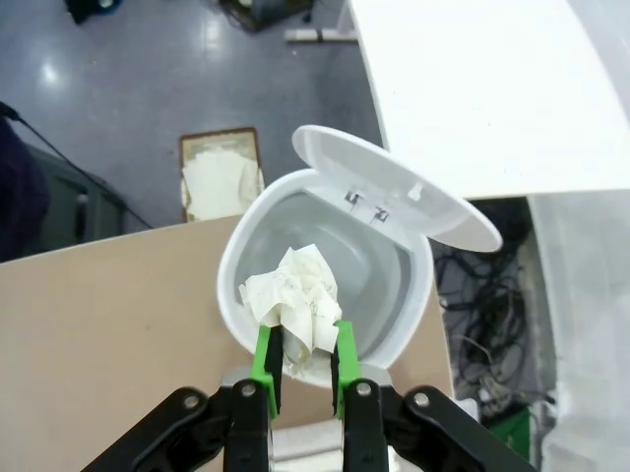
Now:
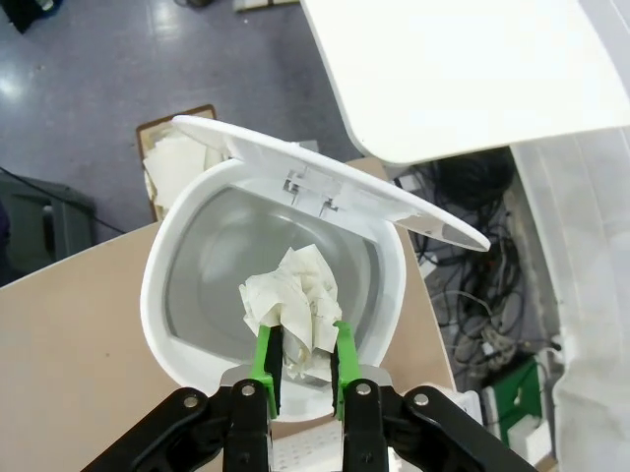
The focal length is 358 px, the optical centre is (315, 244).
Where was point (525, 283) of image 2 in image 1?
[528, 336]
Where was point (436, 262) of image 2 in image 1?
[446, 306]
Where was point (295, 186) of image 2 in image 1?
[356, 196]
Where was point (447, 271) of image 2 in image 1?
[455, 317]
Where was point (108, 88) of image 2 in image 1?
[155, 94]
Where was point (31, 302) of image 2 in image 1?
[82, 269]
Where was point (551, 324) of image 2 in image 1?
[548, 379]
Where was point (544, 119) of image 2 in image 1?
[559, 176]
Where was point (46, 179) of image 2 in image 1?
[82, 170]
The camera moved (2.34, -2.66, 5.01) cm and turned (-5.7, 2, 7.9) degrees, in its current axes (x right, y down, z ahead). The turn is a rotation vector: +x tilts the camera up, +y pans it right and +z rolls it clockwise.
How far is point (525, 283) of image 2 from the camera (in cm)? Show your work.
In image 1: (528, 336)
Lens distortion: too large to triangulate
Depth by eye ~ 131.3 cm
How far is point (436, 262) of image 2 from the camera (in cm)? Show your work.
In image 1: (446, 306)
Lens distortion: too large to triangulate
Depth by eye ~ 124.2 cm
